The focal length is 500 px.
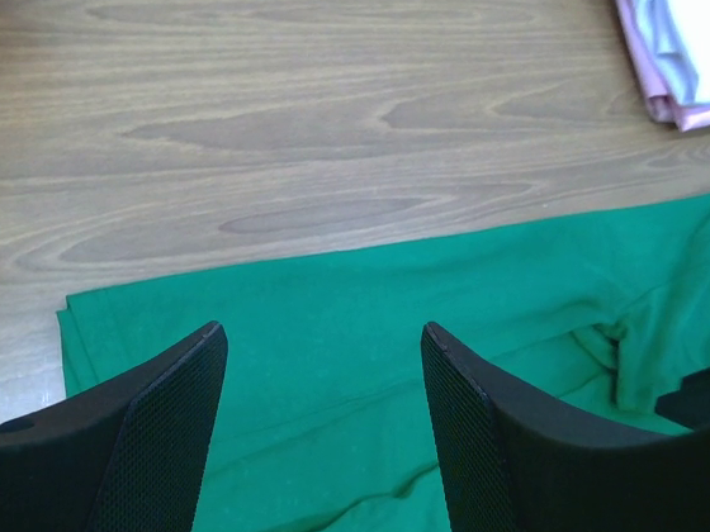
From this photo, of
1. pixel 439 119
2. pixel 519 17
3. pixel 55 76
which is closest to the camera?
pixel 55 76

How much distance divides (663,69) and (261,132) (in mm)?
386

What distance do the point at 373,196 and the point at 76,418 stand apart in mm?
308

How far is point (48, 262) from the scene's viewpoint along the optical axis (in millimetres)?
285

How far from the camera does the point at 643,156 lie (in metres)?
0.480

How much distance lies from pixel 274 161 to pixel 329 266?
0.085 metres

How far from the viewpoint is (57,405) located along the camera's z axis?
8.5cm

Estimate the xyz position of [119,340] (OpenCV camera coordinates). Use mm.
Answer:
(-136, 43, 281)

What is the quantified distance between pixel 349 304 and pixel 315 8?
0.792 ft

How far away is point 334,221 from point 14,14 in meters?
0.248

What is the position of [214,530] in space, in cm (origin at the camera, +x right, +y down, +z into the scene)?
(-8.0, 15.0, 27.6)

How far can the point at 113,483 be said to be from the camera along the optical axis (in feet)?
0.248

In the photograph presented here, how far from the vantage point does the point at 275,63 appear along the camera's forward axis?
37.1 centimetres

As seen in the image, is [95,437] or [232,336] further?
[232,336]

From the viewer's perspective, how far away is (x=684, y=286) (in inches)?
17.01

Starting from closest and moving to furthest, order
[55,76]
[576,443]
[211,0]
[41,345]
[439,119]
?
[576,443]
[41,345]
[55,76]
[211,0]
[439,119]

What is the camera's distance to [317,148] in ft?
1.195

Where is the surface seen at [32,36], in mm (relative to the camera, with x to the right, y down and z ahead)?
(-210, -150, 315)

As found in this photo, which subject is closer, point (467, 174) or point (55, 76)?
point (55, 76)

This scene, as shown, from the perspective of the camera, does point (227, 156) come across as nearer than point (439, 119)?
Yes

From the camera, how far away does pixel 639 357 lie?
398 mm

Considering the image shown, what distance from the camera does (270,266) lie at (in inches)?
12.88

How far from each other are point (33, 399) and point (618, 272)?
42.9cm
